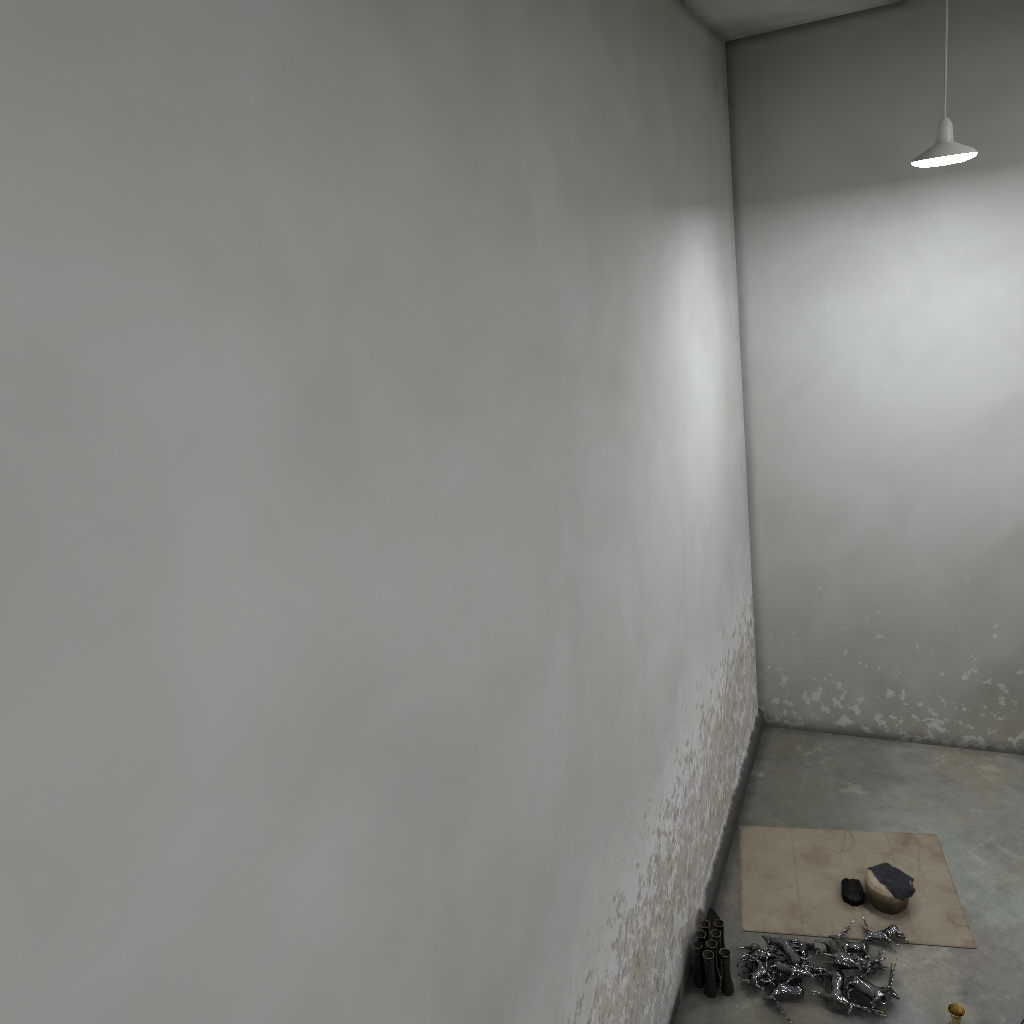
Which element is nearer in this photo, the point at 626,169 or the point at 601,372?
the point at 601,372

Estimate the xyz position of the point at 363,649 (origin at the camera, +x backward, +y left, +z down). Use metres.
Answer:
(-0.981, 0.174, 0.161)

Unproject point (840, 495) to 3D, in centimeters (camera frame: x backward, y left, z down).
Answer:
(-321.8, -126.3, -6.3)

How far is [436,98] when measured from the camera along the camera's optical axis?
3.690ft

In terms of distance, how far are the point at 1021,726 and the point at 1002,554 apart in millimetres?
710

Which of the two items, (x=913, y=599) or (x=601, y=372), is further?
(x=913, y=599)

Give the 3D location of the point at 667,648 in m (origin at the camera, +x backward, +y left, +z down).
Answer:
(-2.242, -0.417, 0.366)

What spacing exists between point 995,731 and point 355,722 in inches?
123.87

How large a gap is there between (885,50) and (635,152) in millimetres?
1370

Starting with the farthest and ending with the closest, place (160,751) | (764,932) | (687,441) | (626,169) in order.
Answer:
(764,932) > (687,441) > (626,169) > (160,751)

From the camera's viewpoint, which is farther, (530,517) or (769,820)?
(769,820)

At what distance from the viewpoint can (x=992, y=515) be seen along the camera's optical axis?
302.3 cm

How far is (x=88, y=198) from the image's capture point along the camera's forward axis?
2.125 feet

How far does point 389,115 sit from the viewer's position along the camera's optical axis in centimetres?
102.3

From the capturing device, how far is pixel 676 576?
232.5 cm

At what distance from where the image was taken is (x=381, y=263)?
101.0 cm

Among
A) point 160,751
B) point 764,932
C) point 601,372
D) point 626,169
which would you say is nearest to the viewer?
point 160,751

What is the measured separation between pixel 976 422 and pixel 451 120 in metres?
2.49

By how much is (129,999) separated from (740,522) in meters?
2.83

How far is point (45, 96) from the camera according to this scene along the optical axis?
2.017 ft

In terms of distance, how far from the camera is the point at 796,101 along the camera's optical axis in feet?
9.39

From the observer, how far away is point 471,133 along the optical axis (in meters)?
1.22

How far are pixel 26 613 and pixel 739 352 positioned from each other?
2930 millimetres
